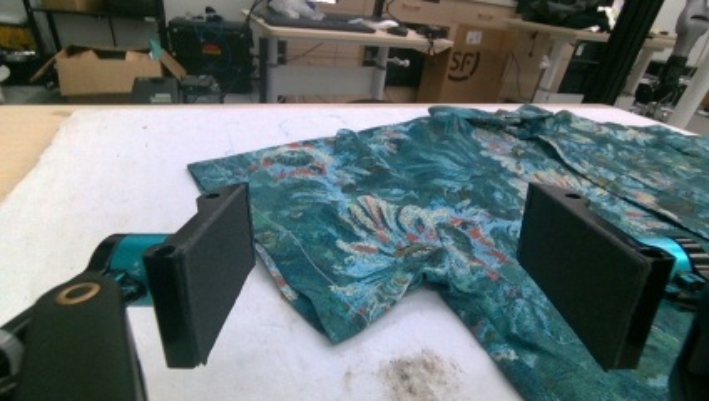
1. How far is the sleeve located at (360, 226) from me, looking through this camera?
23 centimetres
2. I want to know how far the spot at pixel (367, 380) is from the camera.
14 centimetres
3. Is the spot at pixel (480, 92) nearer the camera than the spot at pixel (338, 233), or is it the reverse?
the spot at pixel (338, 233)
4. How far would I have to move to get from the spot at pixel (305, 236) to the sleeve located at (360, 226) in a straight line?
4 centimetres
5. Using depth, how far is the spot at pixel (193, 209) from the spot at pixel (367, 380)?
15 centimetres
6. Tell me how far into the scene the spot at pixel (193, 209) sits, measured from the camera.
22 centimetres
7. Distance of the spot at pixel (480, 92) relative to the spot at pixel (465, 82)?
19 centimetres
